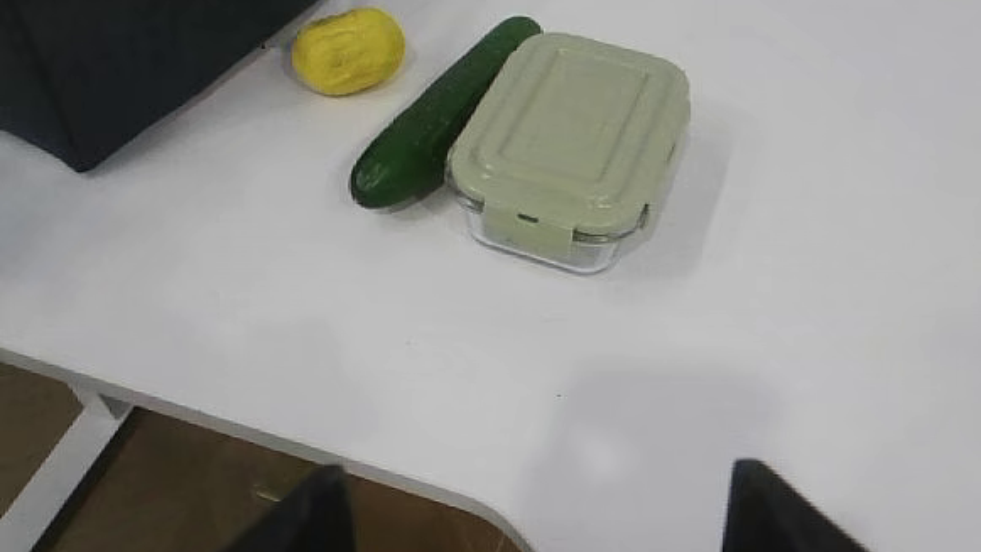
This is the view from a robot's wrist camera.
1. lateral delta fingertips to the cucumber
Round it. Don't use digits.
left by five centimetres
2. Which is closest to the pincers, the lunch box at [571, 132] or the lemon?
the lunch box
